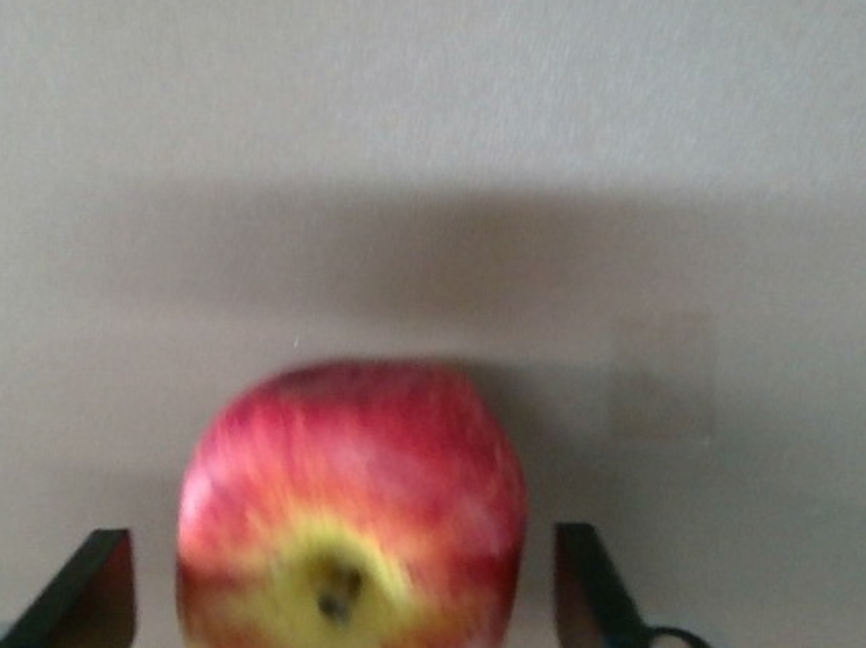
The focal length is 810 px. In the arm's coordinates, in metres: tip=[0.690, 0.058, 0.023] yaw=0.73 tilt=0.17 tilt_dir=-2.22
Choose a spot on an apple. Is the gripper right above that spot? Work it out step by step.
Apple: pixel (353, 493)
Going straight down, the gripper lands at: (347, 552)
Error right in the picture ≈ 0.008 m
Error up in the picture ≈ 0.026 m
Picture right, in the arm's axes = (cos(yaw), sin(yaw)) = (cos(0.73), sin(0.73)) = (0.745, 0.667)
Picture up, in the arm's axes = (-sin(yaw), cos(yaw)) = (-0.667, 0.745)
Move = error right * picture right + error up * picture up = 0.008 * (0.745, 0.667) + 0.026 * (-0.667, 0.745) = (-0.011, 0.025) m
Goal = tip + move = (0.690, 0.058) + (-0.011, 0.025) = (0.679, 0.083) m
Distance to move = sqrt((-0.011)^2 + 0.025^2) = 0.027 m
Lined up (within 0.02 m)? 0.027 >= 0.02, so no
